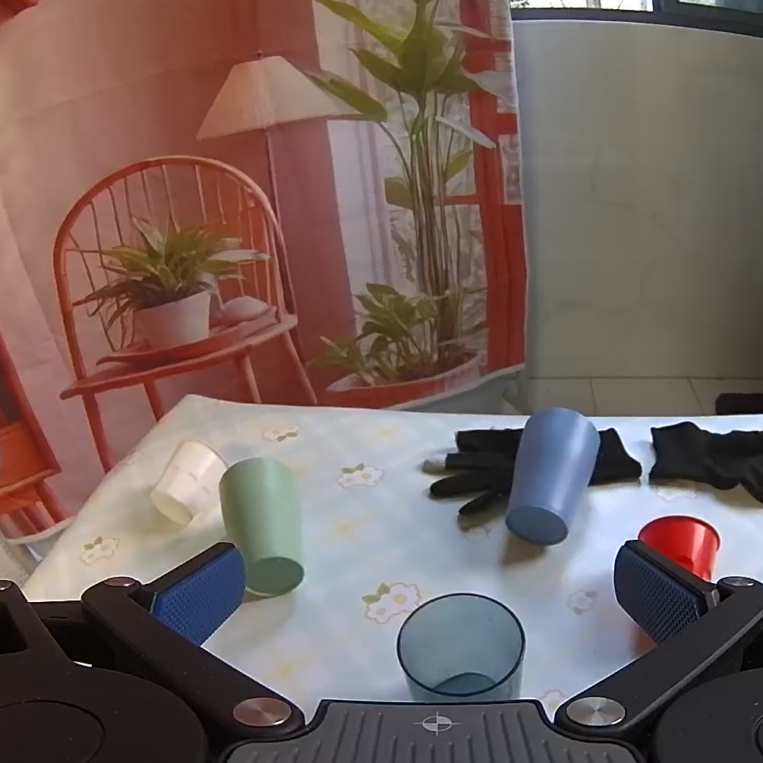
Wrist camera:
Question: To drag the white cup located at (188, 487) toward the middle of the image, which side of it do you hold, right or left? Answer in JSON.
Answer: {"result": "right"}

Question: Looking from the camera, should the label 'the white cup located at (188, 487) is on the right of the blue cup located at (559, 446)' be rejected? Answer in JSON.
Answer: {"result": "yes"}

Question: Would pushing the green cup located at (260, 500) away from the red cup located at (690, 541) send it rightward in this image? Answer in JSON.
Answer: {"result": "no"}

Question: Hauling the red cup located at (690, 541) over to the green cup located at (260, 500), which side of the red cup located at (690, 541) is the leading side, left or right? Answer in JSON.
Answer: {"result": "left"}

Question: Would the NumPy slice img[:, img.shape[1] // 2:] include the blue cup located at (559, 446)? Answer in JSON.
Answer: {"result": "yes"}

